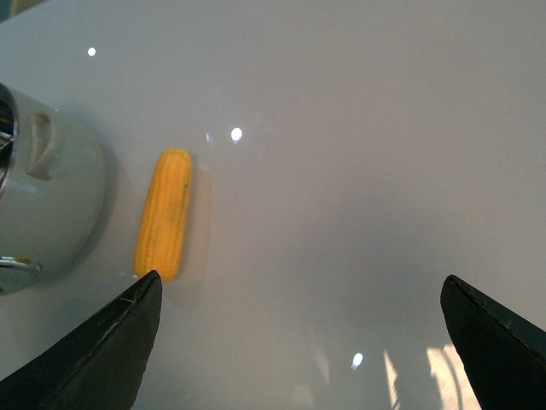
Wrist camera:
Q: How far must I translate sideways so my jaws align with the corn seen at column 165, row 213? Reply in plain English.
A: Looks like 129 mm to the left.
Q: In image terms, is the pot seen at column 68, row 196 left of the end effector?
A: Yes
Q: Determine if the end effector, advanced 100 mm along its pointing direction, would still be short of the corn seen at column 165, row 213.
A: Yes
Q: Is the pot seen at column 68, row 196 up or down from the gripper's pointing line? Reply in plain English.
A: The gripper should go down.
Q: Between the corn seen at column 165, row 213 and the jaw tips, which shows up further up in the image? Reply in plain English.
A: In the image, the corn seen at column 165, row 213 appears further up.
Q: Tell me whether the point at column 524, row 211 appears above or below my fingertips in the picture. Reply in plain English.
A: In the picture, the point at column 524, row 211 is above the fingertips.
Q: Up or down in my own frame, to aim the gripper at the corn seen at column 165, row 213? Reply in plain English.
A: Move the gripper down.
